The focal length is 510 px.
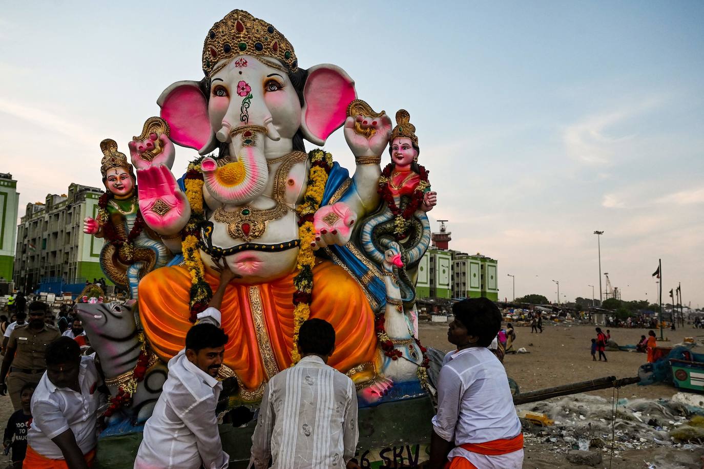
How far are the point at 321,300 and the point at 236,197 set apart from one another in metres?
1.08

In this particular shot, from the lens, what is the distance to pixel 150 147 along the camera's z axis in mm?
4543

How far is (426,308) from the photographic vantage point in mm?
43438

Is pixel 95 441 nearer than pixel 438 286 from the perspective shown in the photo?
Yes

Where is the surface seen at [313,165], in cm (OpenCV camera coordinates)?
(-35, -63, 468)

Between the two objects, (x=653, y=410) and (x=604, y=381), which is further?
(x=653, y=410)

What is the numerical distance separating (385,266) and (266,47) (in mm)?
2262

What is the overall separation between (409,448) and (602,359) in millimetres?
15170

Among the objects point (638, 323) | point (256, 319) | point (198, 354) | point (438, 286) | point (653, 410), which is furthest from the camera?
point (438, 286)

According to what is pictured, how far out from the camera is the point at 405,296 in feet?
15.1

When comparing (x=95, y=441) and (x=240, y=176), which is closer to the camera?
(x=95, y=441)

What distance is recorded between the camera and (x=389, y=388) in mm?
4000

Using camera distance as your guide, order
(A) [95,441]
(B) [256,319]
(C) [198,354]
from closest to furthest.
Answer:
1. (C) [198,354]
2. (A) [95,441]
3. (B) [256,319]

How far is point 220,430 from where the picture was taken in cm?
376

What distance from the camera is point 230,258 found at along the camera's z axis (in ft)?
13.5

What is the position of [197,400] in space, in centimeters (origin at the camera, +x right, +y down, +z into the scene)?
(-72, 77, 238)

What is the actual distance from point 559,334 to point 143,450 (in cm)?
3175

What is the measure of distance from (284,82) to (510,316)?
43983 millimetres

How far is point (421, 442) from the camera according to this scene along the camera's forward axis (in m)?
4.01

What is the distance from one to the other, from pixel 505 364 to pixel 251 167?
12888mm

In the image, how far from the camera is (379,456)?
3.93 metres

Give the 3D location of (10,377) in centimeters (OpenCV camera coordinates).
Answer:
(-334, 139, 502)

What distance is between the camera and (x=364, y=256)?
4555 mm
